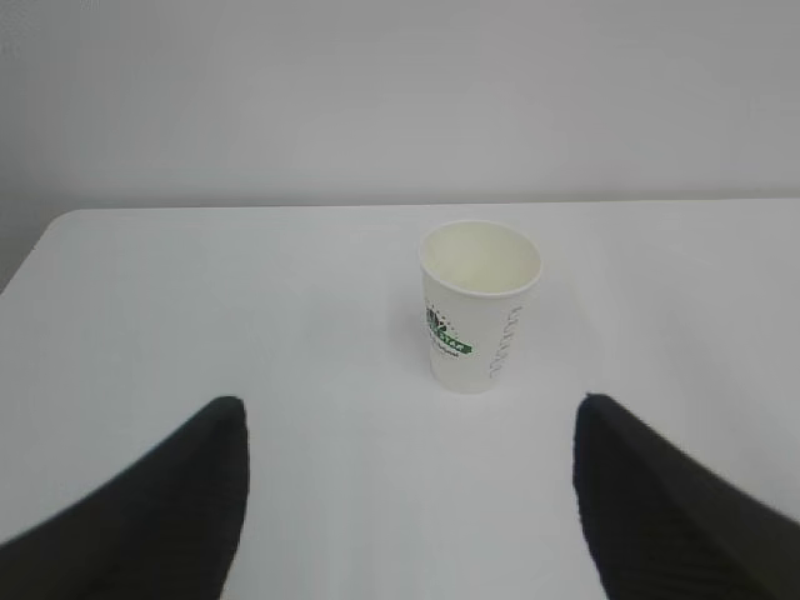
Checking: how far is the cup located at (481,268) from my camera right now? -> 476 millimetres
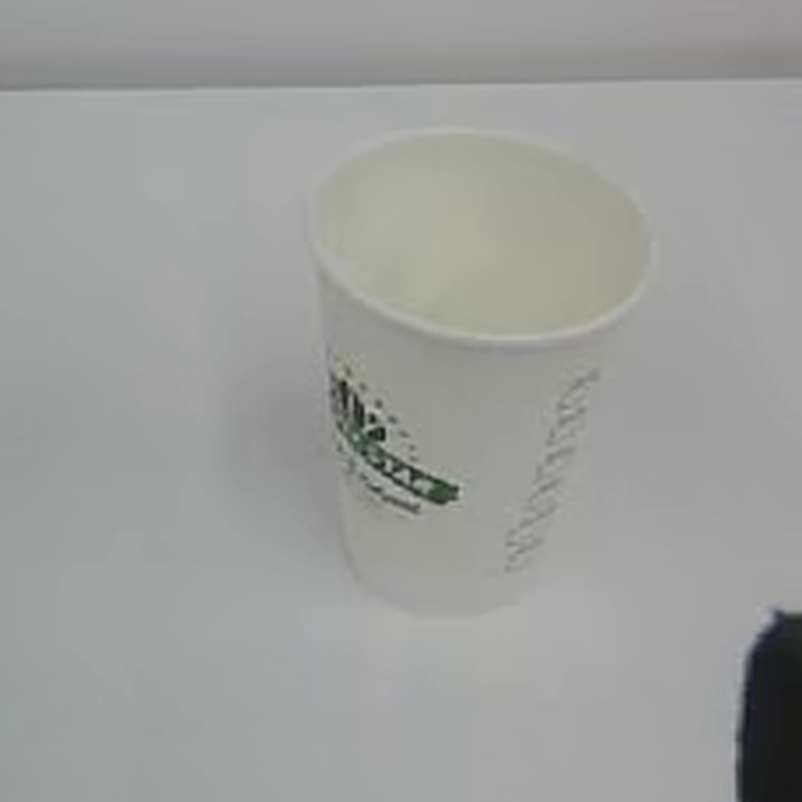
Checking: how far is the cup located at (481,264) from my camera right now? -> 477 millimetres
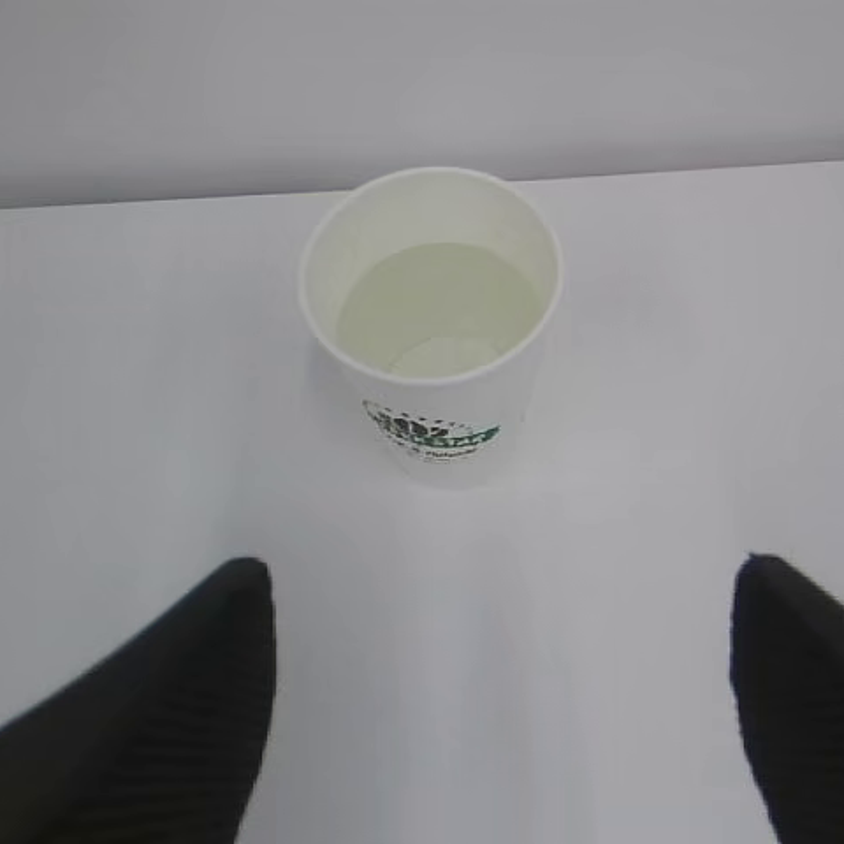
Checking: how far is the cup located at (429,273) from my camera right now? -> 343 millimetres
